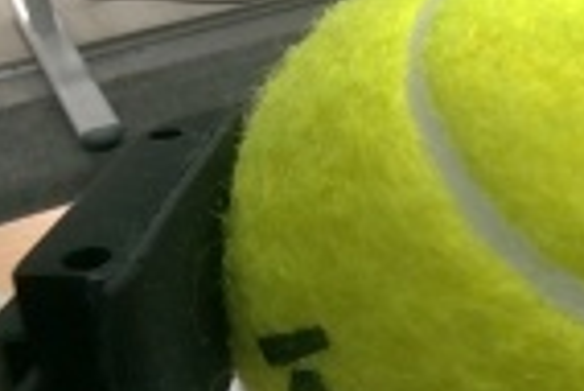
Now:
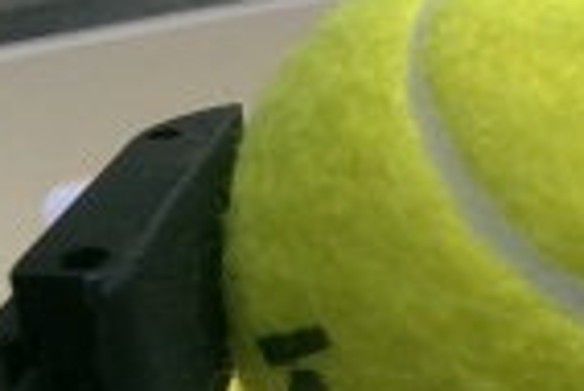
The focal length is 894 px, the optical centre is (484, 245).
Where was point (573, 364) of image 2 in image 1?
moved
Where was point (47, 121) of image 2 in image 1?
out of view
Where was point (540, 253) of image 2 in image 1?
moved
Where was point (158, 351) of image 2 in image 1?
on the gripper
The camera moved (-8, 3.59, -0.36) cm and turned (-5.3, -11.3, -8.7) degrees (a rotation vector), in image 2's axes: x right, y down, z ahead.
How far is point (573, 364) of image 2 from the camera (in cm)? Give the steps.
Match in image 1: it moved, so can't triangulate
Depth by eye: about 6.8 cm
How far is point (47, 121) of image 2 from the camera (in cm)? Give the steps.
Match in image 1: out of view, so can't triangulate
Depth by eye: about 20.2 cm
